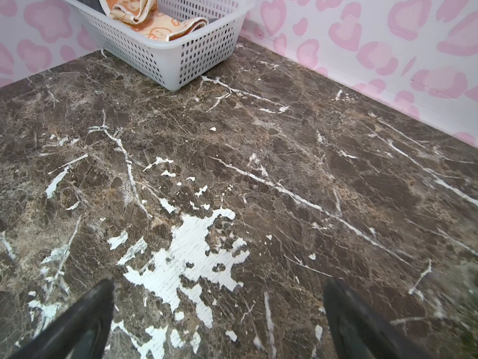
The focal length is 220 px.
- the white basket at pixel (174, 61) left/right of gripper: left
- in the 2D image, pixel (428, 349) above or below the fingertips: below
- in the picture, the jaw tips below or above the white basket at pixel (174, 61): below
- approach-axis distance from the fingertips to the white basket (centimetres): 32.5
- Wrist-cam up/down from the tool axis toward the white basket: up
